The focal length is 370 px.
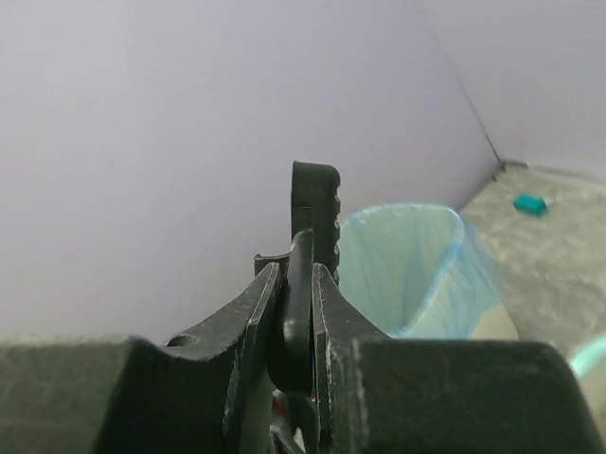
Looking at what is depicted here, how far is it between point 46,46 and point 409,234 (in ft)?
1.861

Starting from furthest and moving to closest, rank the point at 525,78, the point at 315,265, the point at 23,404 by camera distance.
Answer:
the point at 525,78, the point at 315,265, the point at 23,404

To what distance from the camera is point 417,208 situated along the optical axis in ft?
1.628

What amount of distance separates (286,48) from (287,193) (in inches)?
9.84

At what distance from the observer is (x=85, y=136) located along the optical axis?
1.837 ft

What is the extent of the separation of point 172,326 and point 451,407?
0.757 metres

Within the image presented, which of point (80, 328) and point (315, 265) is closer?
point (315, 265)

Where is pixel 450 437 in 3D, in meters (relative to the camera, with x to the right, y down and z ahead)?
(0.011, 0.017, 0.029)

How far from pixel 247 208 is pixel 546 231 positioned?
1.757ft

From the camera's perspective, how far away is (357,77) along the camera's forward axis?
2.220 feet

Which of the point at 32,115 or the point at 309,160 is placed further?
the point at 309,160

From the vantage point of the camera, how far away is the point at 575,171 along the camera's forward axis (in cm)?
69.1

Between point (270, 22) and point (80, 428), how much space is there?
66.4cm

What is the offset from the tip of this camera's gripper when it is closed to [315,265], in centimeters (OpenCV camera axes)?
(0.7, -0.3, -0.6)

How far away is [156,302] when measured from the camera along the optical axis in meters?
0.684

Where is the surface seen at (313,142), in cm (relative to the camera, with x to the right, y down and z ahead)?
(0.6, -15.3, 68.8)

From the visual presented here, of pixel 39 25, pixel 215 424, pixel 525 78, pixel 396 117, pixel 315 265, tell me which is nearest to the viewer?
pixel 215 424

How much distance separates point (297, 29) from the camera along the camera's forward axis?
61.4cm

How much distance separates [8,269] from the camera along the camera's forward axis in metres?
0.582

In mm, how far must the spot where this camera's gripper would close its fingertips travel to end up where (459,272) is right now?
305

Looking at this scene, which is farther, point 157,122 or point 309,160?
point 309,160

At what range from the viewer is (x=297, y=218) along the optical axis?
20.1 centimetres

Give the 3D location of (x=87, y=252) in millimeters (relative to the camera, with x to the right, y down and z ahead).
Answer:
(-372, 45, 615)

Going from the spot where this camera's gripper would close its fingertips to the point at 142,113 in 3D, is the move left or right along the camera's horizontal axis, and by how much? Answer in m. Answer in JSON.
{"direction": "left", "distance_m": 0.257}

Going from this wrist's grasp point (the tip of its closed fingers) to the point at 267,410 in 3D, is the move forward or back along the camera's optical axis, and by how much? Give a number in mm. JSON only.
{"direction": "back", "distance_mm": 49}

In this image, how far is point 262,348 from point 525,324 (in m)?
0.598

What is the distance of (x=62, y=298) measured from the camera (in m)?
0.625
